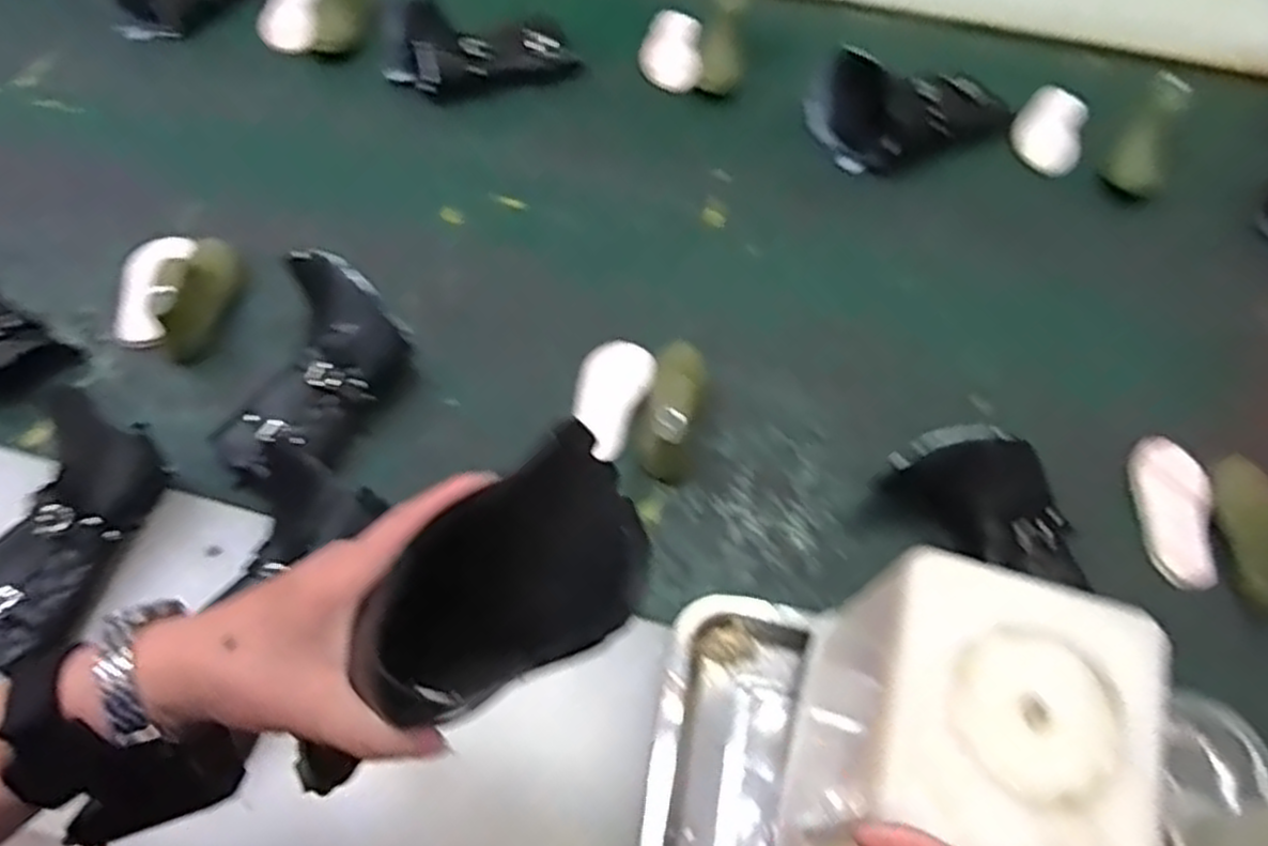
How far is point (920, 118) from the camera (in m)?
0.869
